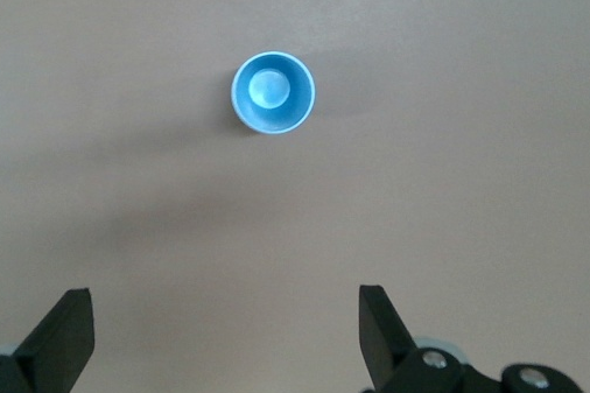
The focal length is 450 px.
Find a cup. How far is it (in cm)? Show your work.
Location: (274, 92)
Opposite edges: (246, 124), (299, 62)
Apparent span = sqrt((299 - 246)^2 + (124 - 62)^2) = 82 px
Physical span: about 8.8 cm
Depth = focal length * physical span / apparent span = 450 * 8.8 / 82 = 48.3 cm
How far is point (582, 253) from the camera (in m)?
0.560
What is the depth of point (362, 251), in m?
0.560
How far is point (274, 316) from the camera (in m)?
0.572
